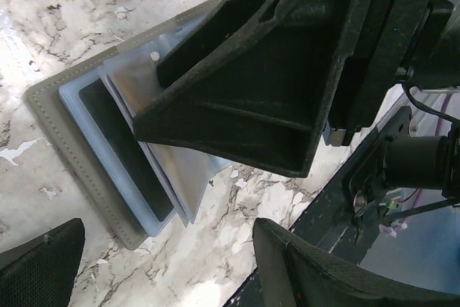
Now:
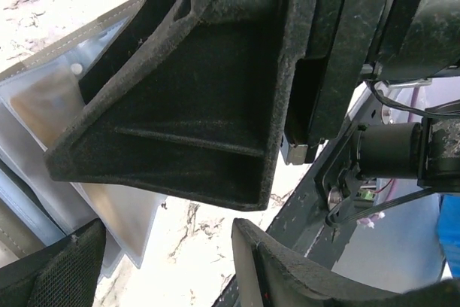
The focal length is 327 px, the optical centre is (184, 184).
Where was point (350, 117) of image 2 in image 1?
[378, 128]
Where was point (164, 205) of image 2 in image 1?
[211, 183]
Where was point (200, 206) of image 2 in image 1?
[241, 189]
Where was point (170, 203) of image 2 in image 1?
[216, 182]
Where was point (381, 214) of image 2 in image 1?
[404, 225]
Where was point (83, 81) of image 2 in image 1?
[160, 66]
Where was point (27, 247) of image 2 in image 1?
[105, 197]
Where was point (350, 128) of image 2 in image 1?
[378, 138]
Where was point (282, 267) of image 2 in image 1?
on the gripper
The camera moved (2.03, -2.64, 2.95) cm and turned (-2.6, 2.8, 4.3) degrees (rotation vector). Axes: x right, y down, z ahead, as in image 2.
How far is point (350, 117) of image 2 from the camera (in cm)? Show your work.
Match in image 1: (378, 128)
Lens distortion: small
Corrected for the turn = (378, 128) rotated by (2.6, -2.8, -4.3) degrees = (354, 101)
Parallax in y = 101 - 117 = -16 px
Pixels from centre = 101 - 184 = -83 px
Depth = (focal length * move down - pixels from centre * move ahead) / parallax = (327 * (-2.64) - (-83) * 2.95) / (-16) = (-863.28 - (-244.85)) / (-16) = -618.43 / (-16) = 38.7 cm
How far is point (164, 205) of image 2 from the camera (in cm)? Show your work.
Match in image 1: (211, 183)
Lens distortion: small
Corrected for the turn = (211, 183) rotated by (2.6, -2.8, -4.3) degrees = (194, 167)
Parallax in y = 167 - 205 = -38 px
Pixels from centre = 167 - 184 = -17 px
Depth = (focal length * move down - pixels from centre * move ahead) / parallax = (327 * (-2.64) - (-17) * 2.95) / (-38) = (-863.28 - (-50.15)) / (-38) = -813.13 / (-38) = 21.4 cm
